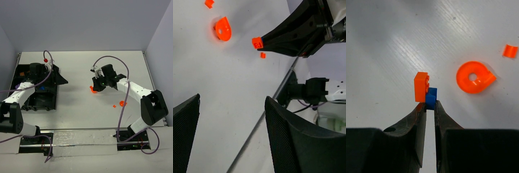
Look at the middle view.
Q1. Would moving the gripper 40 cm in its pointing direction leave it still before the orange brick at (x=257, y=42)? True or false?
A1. false

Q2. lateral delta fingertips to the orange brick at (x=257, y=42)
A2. About 4.0 cm right.

